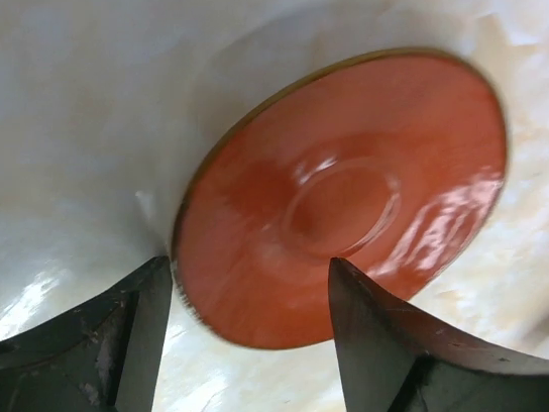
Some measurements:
the orange-red saucer at 340,197 observed depth: 14.3 cm
the spot at 346,45 observed depth: 12.6 cm
the spot at 343,86 observed depth: 11.3 cm
